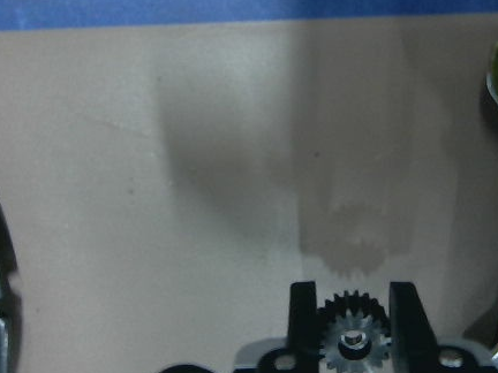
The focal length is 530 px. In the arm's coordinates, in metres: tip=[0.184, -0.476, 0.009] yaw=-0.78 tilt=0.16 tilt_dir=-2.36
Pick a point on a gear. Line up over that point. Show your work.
Gear: at (355, 345)
Where the gripper would land: (352, 315)
Gap right in the picture ≈ 0.001 m
Gap up in the picture ≈ -0.005 m
Picture right, in the arm's axes = (cos(yaw), sin(yaw)) = (cos(-0.78), sin(-0.78)) = (0.711, -0.703)
Picture up, in the arm's axes = (-sin(yaw), cos(yaw)) = (0.703, 0.711)
Move = gap right * picture right + gap up * picture up = 0.001 * (0.711, -0.703) + (-0.005) * (0.703, 0.711) = (-0.003, -0.004) m
Goal = tip + move = (0.184, -0.476) + (-0.003, -0.004) = (0.181, -0.480) m
Length of the move = sqrt((-0.003)^2 + (-0.004)^2) = 0.005 m
Lined up to begin with (within 0.02 m)? 0.005 < 0.02, so yes
